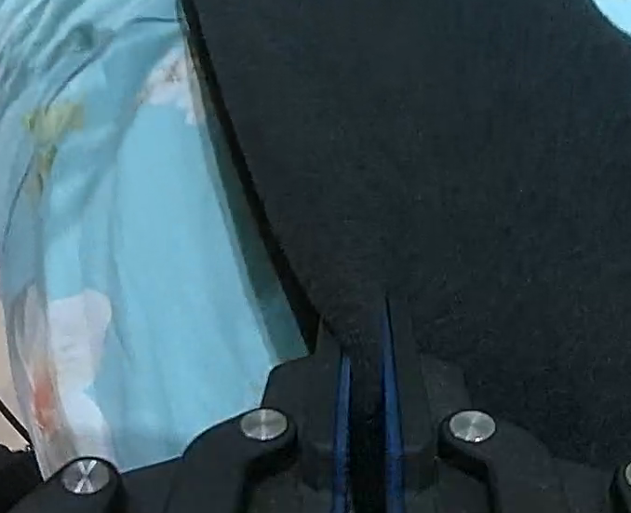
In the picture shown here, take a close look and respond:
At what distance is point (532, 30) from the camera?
0.155 meters

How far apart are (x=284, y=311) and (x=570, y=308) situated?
83mm

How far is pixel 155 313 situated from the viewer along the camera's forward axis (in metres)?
0.181

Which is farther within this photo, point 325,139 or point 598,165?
point 325,139

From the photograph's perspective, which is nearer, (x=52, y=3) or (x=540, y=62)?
(x=540, y=62)

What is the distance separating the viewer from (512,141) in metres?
0.145

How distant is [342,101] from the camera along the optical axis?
6.90 inches

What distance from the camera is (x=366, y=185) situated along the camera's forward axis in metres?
0.159

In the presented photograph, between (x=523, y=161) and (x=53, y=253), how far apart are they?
6.68 inches

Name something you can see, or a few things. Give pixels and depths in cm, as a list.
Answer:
- black fleece pants (553,131): 14.0 cm

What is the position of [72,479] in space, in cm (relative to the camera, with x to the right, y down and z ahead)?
(-3.4, 3.2, 7.1)

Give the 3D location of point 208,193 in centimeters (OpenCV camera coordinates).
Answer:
(-3.8, -2.2, 19.9)

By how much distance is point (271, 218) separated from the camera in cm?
16.5

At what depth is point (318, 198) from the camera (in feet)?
0.532

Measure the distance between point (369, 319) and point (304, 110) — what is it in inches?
2.94

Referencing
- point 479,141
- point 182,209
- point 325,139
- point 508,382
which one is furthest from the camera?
point 182,209

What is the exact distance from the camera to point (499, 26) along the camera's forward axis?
0.161m

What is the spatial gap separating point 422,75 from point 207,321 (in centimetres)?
10.1
